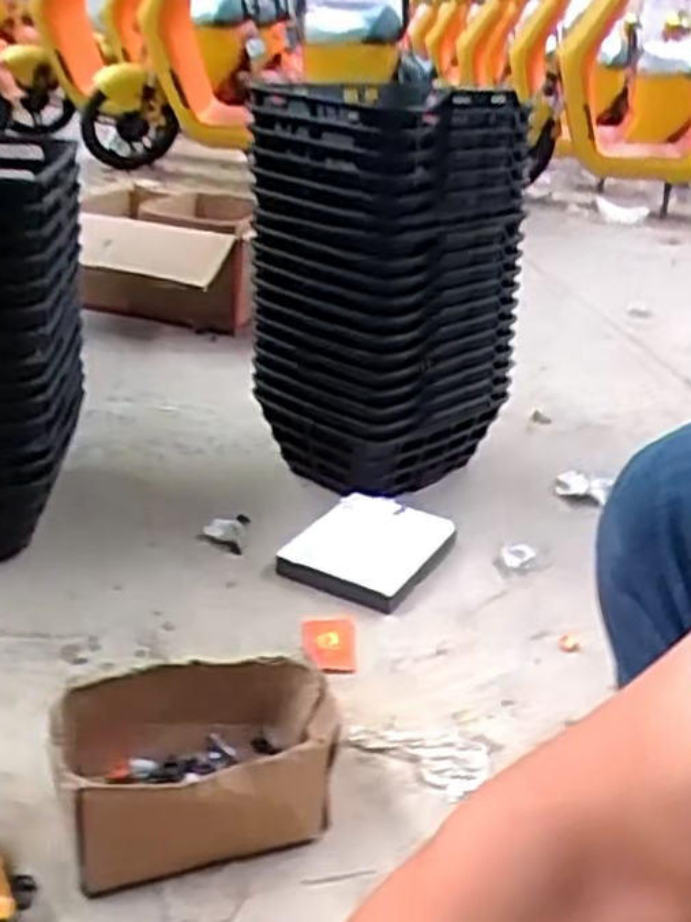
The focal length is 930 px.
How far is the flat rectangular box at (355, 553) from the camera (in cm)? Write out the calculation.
Edges: (275, 567), (456, 531)
Physical size ≈ 22.5 cm
Size in the image = √((456 − 275)² + (567 − 531)²) = 185 px
Distance = focal length × physical size ÷ size in the image = 930 × 22.5 ÷ 185 = 113.1 cm
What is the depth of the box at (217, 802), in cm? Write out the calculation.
Edges: (58, 796), (342, 725)
Physical size ≈ 23.5 cm
Size in the image = √((342 − 58)² + (796 − 725)²) = 293 px
Distance = focal length × physical size ÷ size in the image = 930 × 23.5 ÷ 293 = 74.6 cm
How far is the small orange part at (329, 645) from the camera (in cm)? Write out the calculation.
Edges: (329, 617), (329, 673)
Physical size ≈ 5.9 cm
Size in the image = 673 − 617 = 56 px
Distance = focal length × physical size ÷ size in the image = 930 × 5.9 ÷ 56 = 98.0 cm
